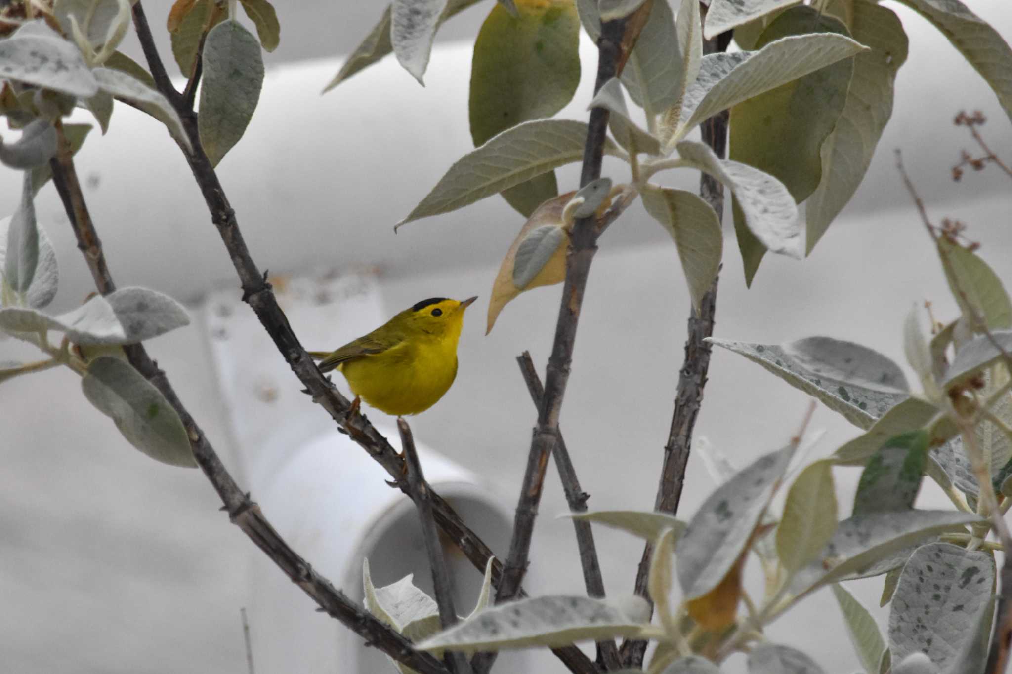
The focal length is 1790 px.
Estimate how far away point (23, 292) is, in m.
0.791
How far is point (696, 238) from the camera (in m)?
0.815
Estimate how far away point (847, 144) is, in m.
0.954
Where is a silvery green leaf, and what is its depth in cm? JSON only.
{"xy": [544, 623], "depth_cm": 73.0}
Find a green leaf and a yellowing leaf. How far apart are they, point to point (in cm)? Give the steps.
Green leaf: at (788, 123), depth ≈ 89.7 cm
Yellowing leaf: at (546, 269), depth ≈ 85.8 cm
Gap in the image plane ≈ 14.3 cm
Depth gap = 89.7 − 85.8 = 3.9 cm
Total distance = √(gap in the image plane² + depth gap²) = √(14.3² + 3.9²) = 14.8 cm
